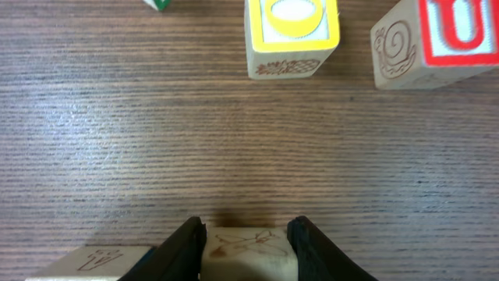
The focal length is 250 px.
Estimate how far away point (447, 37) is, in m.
0.09
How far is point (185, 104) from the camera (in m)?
0.11
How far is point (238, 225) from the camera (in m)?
0.11
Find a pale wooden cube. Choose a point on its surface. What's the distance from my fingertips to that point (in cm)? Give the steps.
Where the fingertips would meet: pixel (247, 230), depth: about 9.5 cm
Pale wooden cube: pixel (248, 254), depth: about 7.9 cm
Ahead = object depth - fingertip depth = 7.9 - 9.5 = -1.6 cm
Right of the fingertips: about 0.1 cm
Down from the fingertips: about 0.2 cm
Total distance = sqrt(ahead^2 + right^2 + down^2) = sqrt((-1.6)^2 + 0.1^2 + 0.2^2) = 1.6 cm
